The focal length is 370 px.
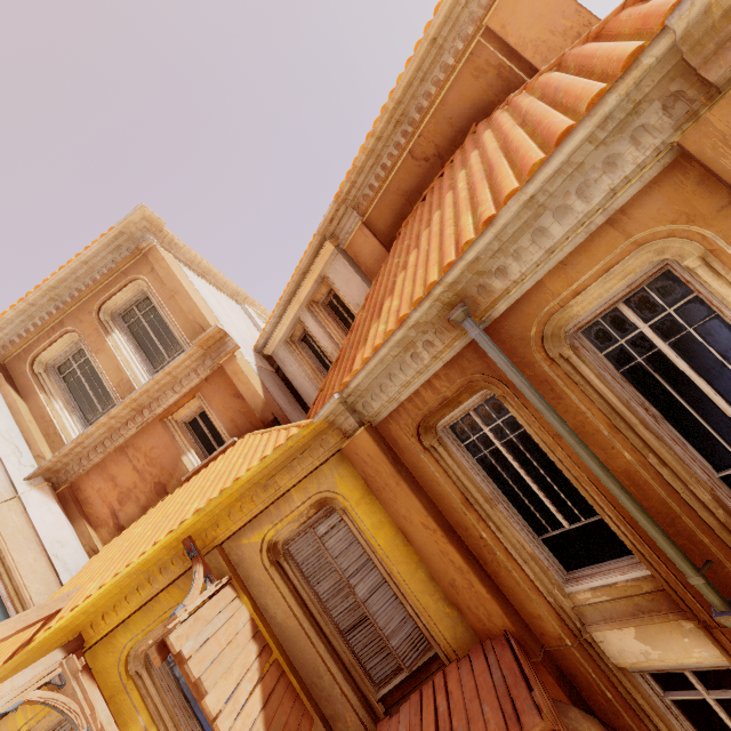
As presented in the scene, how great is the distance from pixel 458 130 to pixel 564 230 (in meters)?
4.40

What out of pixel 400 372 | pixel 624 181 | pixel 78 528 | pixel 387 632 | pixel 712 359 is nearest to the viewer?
pixel 624 181

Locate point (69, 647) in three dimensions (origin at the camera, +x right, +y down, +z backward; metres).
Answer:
(-4.68, 4.44, -5.77)

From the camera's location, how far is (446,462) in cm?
539

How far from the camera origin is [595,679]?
4.68 metres

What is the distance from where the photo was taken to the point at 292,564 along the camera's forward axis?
621 cm

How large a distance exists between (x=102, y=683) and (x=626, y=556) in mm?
8216

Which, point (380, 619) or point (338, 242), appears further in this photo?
point (338, 242)

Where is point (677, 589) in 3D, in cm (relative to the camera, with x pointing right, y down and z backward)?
(336, 242, -393)

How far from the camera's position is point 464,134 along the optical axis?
6668 mm

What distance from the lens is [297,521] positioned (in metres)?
6.18

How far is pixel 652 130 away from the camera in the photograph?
116 inches

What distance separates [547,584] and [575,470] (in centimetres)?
190

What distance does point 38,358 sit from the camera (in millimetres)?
9734

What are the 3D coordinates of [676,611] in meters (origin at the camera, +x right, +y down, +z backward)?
(3.46, 2.74, -4.07)

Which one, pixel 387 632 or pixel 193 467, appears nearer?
pixel 387 632

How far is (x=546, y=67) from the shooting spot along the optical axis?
426cm

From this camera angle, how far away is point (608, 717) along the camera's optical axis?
474 cm

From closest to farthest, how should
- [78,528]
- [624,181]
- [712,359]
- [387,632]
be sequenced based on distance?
[624,181] → [712,359] → [387,632] → [78,528]

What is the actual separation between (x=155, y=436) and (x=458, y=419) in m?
7.51

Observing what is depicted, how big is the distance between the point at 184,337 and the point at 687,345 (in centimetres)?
956

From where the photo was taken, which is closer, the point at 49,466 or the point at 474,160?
the point at 474,160

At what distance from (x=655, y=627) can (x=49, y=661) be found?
27.1ft
